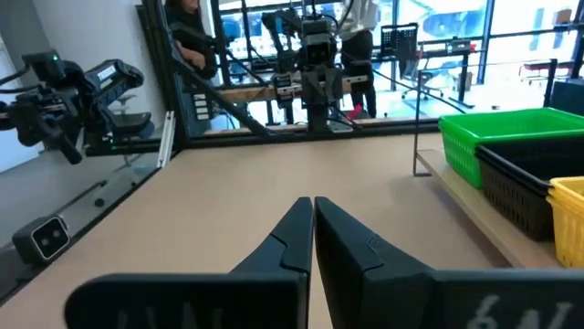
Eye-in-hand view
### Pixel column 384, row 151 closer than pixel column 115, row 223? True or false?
False.

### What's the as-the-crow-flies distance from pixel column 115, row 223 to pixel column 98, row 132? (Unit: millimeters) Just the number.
481

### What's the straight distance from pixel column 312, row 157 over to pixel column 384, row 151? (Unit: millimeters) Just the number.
162

